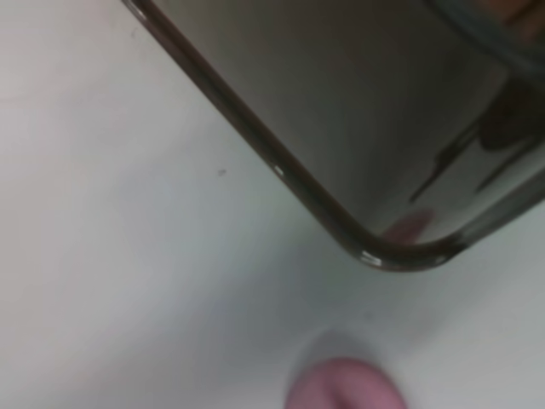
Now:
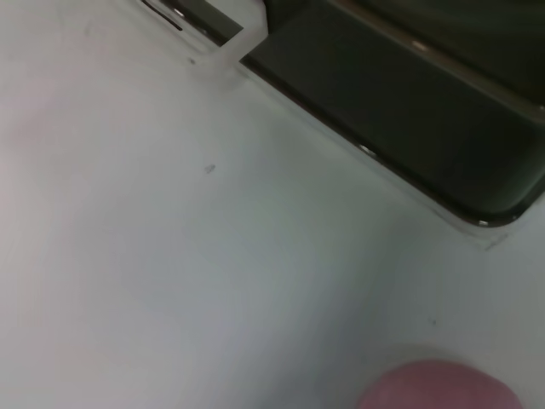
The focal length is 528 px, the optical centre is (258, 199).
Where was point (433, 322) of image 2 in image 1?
[363, 317]
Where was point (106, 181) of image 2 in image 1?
[133, 173]
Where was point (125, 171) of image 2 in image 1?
[148, 167]
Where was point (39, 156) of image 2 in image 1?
[81, 144]
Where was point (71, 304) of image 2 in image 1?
[96, 265]
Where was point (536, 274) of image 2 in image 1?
[442, 293]
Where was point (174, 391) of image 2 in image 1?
[168, 340]
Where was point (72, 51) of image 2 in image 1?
[116, 60]
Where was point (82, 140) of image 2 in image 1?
[116, 136]
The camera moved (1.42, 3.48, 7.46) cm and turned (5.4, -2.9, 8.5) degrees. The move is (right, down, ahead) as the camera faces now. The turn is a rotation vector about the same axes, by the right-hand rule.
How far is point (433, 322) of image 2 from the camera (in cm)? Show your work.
Match in image 1: (363, 317)
Lens distortion: small
Without the rotation = (363, 317) rotated by (-5.4, 2.9, -8.5) degrees = (415, 352)
Disparity in y = 352 − 322 = 30 px
Pixels from centre = 352 − 199 = 153 px
Depth = (focal length × move down − pixels from centre × move ahead) ÷ disparity = (528 × 3.48 − 153 × 7.46) ÷ 30 = (1837.44 − 1141.38) ÷ 30 = 696.06 ÷ 30 = 23.2 cm
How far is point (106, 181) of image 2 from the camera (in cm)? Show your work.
Match in image 1: (133, 173)
Lens distortion: small
Without the rotation = (133, 173) rotated by (-5.4, 2.9, -8.5) degrees = (162, 239)
Disparity in y = 239 − 181 = 58 px
Pixels from centre = 239 − 199 = 40 px
Depth = (focal length × move down − pixels from centre × move ahead) ÷ disparity = (528 × 3.48 − 40 × 7.46) ÷ 58 = (1837.44 − 298.4) ÷ 58 = 1539.04 ÷ 58 = 26.5 cm
